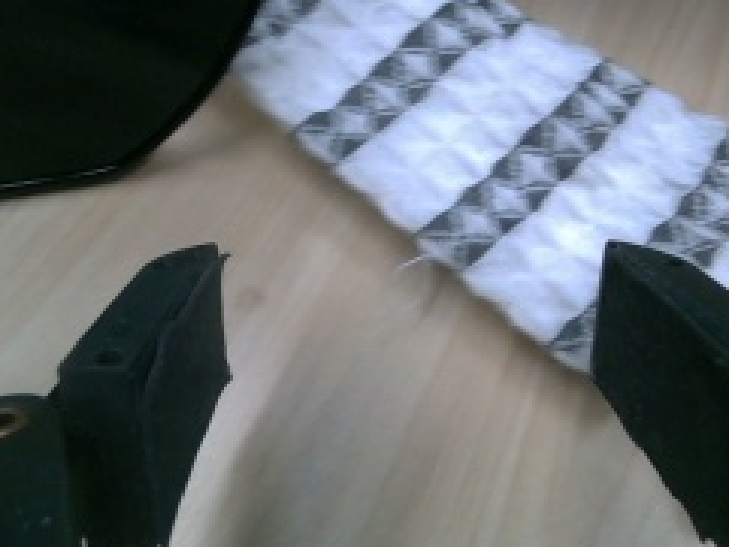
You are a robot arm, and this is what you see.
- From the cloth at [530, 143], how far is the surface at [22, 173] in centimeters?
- About 12.0 centimeters.
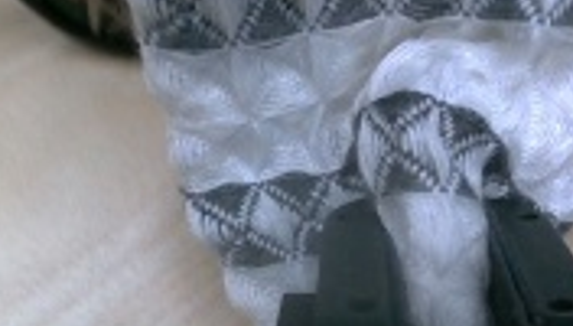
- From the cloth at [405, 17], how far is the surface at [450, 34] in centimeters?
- About 0.6 centimeters.
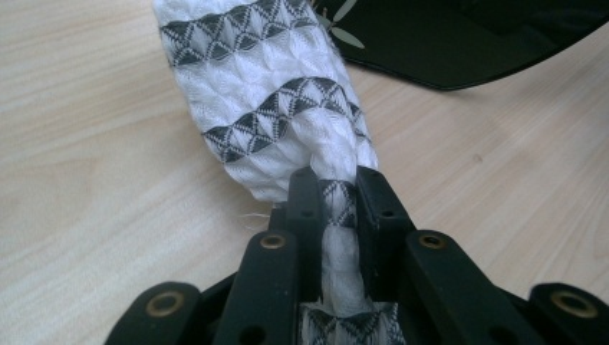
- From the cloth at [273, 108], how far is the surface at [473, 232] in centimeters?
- About 13.1 centimeters.
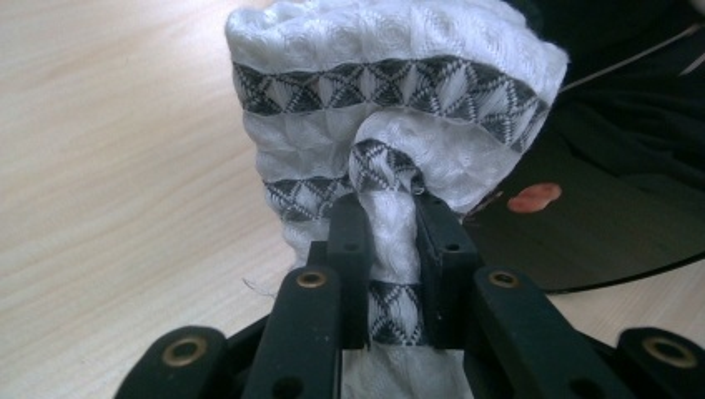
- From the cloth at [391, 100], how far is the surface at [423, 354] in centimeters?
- About 6.4 centimeters.
